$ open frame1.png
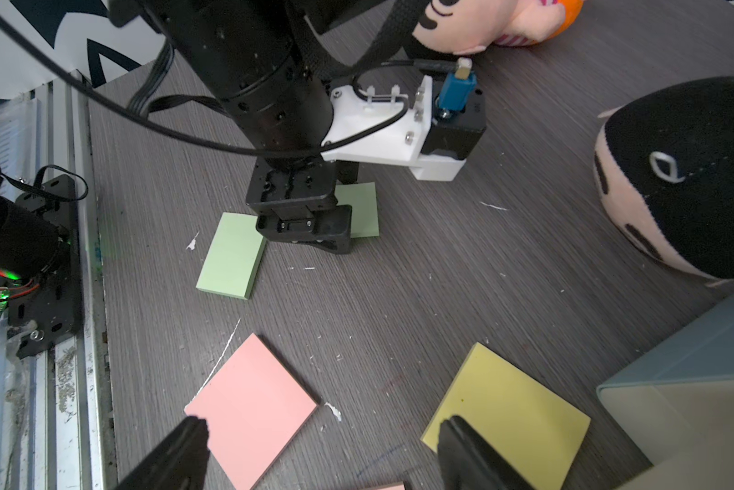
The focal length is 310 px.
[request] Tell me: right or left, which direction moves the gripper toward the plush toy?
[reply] right
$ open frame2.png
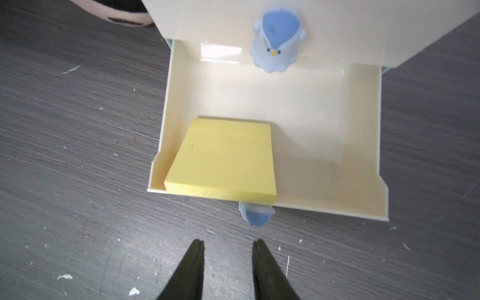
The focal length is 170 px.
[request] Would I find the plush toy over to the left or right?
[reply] left
